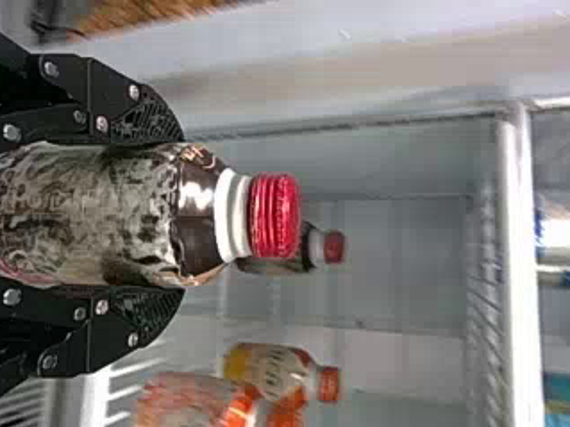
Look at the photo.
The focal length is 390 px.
**The spot at x=451, y=38 closer than 10 in to the lens?**
yes

**What's the camera's distance to the spot at x=438, y=377?**
19.6 in

**i need the depth for the spot at x=245, y=265**
18.3 in

**Tell me the distance between the camera and the spot at x=240, y=286.**
22.6 in

